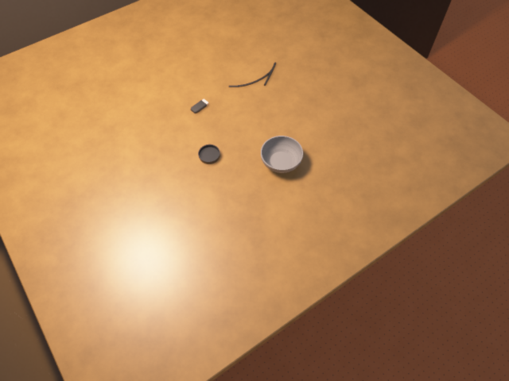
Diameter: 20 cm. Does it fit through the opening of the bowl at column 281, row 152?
No
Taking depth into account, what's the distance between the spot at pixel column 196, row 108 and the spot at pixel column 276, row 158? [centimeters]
26 cm
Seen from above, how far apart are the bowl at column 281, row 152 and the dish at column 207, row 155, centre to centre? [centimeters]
18 cm
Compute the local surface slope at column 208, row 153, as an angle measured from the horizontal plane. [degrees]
0°
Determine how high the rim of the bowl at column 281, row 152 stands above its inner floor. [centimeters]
3 cm
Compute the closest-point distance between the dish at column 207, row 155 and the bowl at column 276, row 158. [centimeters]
10 cm
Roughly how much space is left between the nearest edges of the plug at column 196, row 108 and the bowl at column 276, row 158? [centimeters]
22 cm
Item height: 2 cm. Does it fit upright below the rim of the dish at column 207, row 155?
No
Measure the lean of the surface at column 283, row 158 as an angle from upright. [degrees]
90°
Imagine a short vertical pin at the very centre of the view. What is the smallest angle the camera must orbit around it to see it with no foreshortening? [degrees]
59°
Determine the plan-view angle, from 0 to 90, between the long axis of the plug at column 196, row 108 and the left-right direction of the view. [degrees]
45°
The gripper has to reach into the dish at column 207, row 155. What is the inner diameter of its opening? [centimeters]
5 cm
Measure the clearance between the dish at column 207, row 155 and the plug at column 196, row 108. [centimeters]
12 cm
